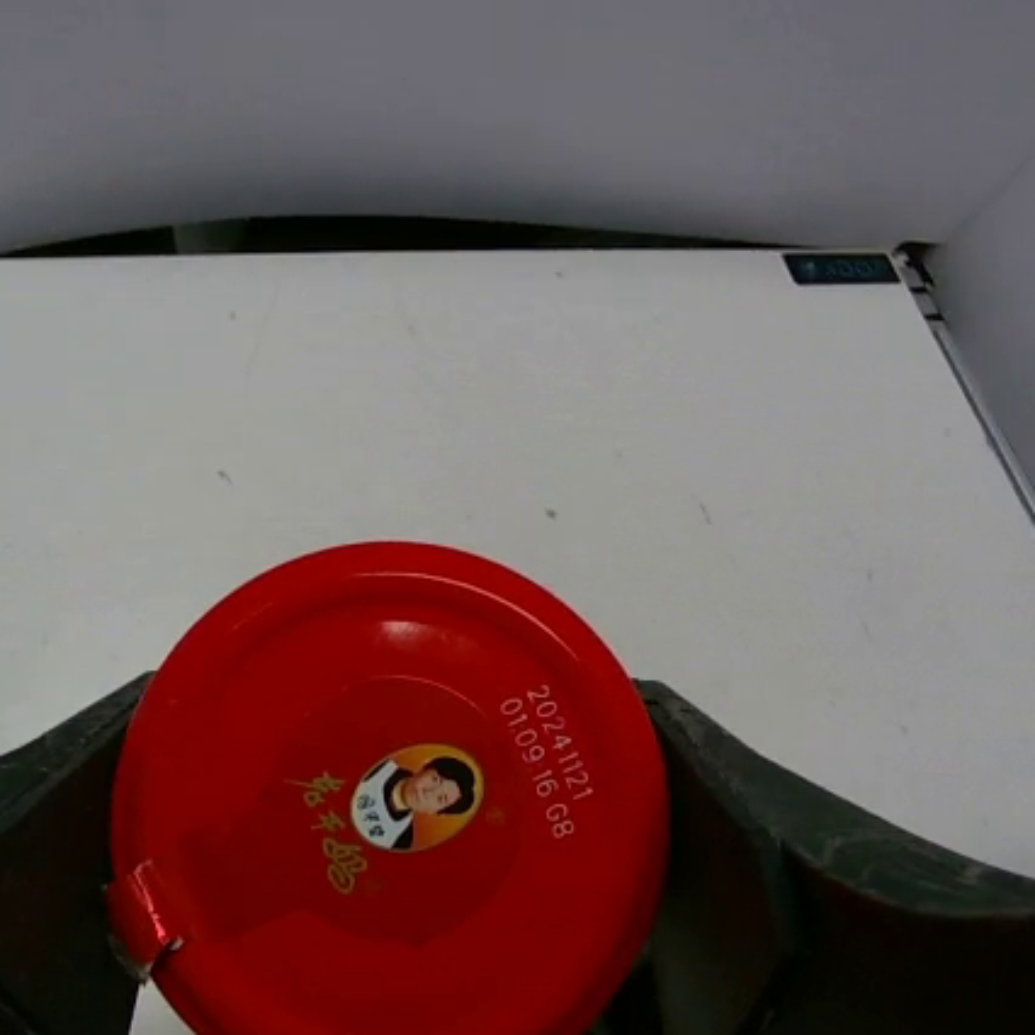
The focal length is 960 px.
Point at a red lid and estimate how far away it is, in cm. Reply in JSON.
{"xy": [389, 815], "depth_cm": 11.1}
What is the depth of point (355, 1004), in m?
0.10
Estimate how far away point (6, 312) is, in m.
0.58
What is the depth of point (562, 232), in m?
0.76
